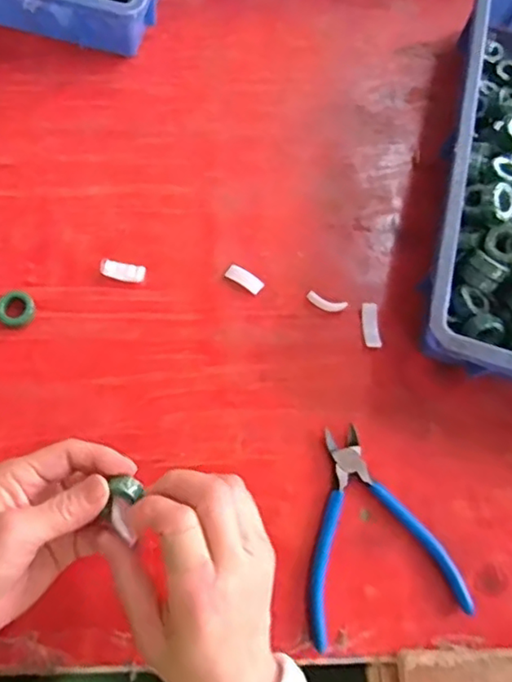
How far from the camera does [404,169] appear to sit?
579mm

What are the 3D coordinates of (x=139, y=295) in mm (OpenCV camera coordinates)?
(-104, -41, 517)

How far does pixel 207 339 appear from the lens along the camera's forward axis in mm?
509

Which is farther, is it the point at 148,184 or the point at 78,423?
the point at 148,184

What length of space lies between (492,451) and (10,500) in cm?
37.5

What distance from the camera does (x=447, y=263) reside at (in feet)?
1.519

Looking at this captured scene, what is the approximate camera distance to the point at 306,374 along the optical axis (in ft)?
1.669

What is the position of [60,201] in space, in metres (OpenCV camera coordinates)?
(-0.186, -0.132, 0.534)

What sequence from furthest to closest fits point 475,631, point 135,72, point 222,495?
1. point 135,72
2. point 475,631
3. point 222,495

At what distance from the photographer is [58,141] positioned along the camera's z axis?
55.6 centimetres

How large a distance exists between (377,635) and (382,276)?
0.927 ft

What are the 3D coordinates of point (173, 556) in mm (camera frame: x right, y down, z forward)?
(-43, 108, 318)

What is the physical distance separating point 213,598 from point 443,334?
0.247 metres

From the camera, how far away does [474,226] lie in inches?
19.78

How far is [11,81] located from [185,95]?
18.3cm

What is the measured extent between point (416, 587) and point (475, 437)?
0.419ft

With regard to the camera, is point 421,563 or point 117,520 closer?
point 117,520

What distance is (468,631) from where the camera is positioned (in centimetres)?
47.3

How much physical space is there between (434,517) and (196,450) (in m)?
0.192

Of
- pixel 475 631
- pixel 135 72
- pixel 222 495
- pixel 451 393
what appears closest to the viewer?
pixel 222 495

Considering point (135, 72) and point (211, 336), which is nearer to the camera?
point (211, 336)

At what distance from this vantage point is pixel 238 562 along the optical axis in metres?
0.334

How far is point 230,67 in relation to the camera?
0.602 meters
